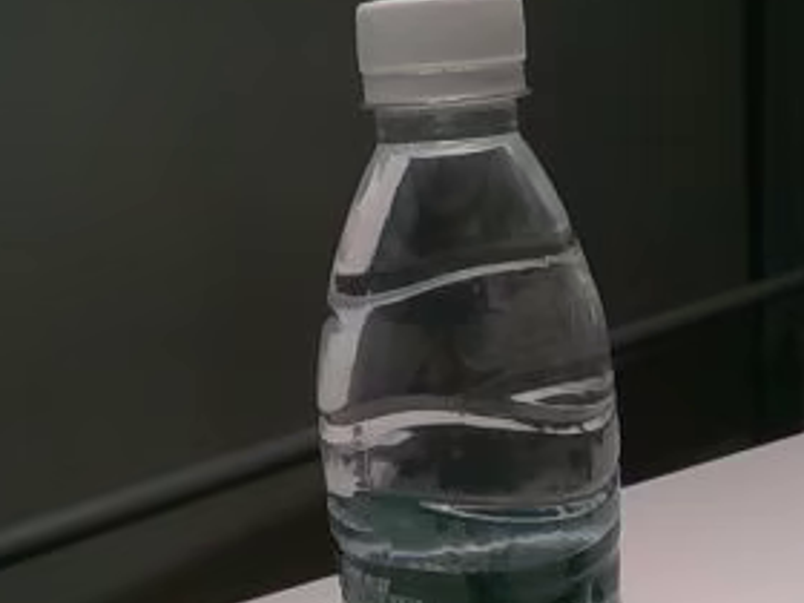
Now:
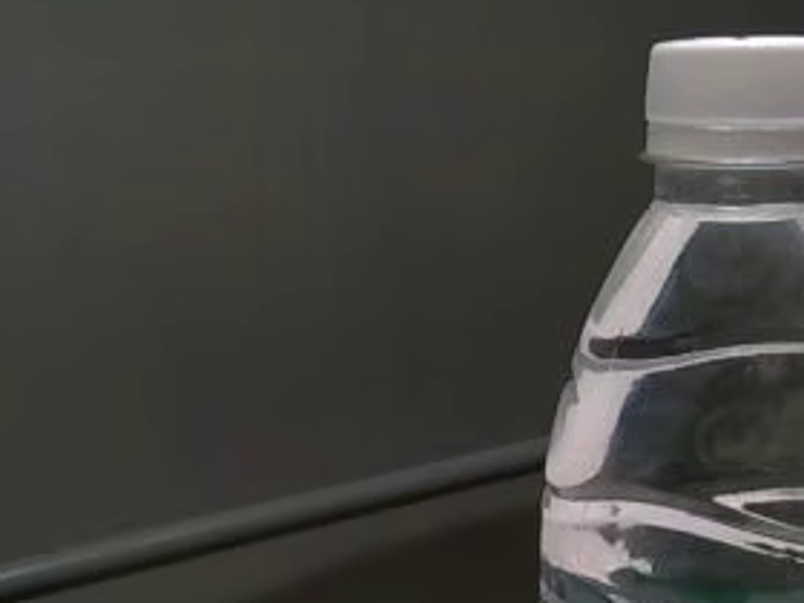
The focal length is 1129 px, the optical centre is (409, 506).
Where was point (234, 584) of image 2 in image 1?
[108, 586]
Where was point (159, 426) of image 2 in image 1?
[13, 438]
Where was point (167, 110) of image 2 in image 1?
out of view
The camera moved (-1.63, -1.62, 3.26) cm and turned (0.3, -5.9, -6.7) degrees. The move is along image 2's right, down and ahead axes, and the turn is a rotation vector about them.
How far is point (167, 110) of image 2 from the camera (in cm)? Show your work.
In image 1: out of view, so can't triangulate
Estimated depth ≈ 78.9 cm
